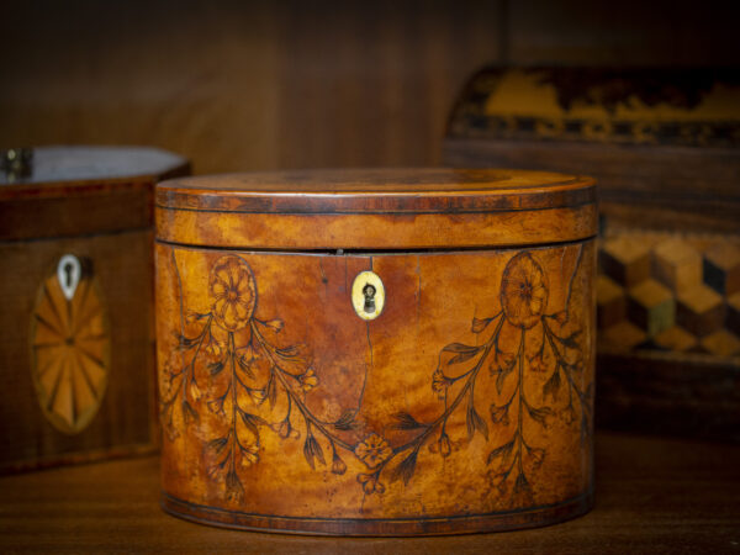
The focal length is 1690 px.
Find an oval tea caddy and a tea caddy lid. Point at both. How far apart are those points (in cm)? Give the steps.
Oval tea caddy: pixel (378, 350), depth ≈ 57.4 cm
Tea caddy lid: pixel (378, 209), depth ≈ 56.9 cm
Offset in the image plane ≈ 4.8 cm
Depth offset = 57.4 - 56.9 = 0.5 cm
Straight-line distance = √(offset in the image plane² + depth offset²) = √(4.8² + 0.5²) = 4.8 cm
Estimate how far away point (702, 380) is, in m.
0.707
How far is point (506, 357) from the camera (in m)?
0.583
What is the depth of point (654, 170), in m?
0.712
